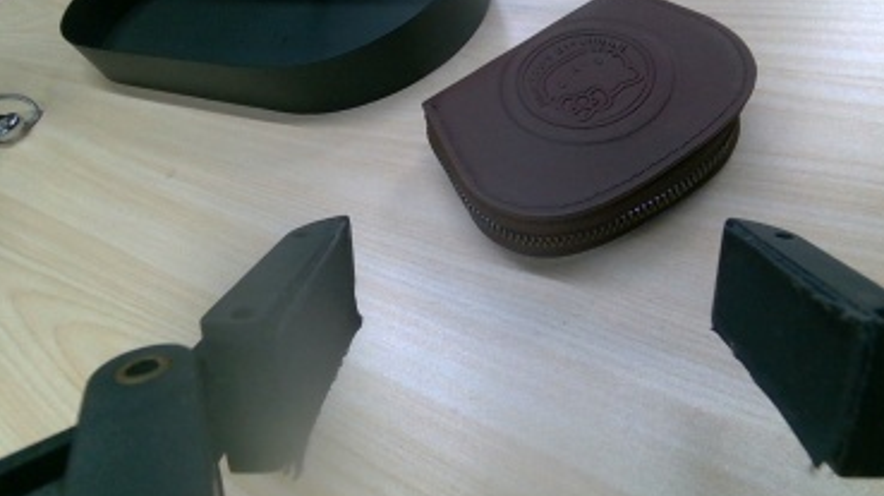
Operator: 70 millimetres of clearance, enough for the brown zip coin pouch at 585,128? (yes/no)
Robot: No.
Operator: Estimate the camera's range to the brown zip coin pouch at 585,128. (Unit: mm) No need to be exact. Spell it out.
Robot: One hundred seventy-one millimetres.
